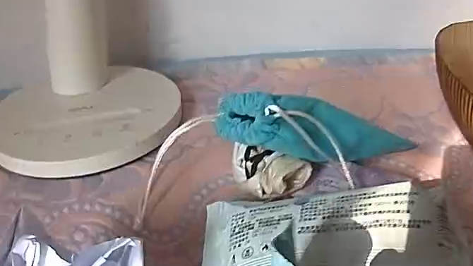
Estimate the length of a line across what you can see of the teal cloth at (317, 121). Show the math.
Actual size ≈ 3.3 cm
Endpoints: (308, 160), (323, 100)
Size in pixels = √((323 - 308)² + (160 - 100)²) = 62 px
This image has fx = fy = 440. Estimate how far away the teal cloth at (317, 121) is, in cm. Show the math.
Depth = focal length · actual size / size in pixels = 440 · 3.3 / 62 = 23.4 cm
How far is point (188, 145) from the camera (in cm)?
29.9
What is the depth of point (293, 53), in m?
0.46
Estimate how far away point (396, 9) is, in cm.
47.1
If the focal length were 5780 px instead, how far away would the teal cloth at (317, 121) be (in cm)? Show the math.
Depth = focal length · actual size / size in pixels = 5780 · 3.3 / 62 = 307.6 cm
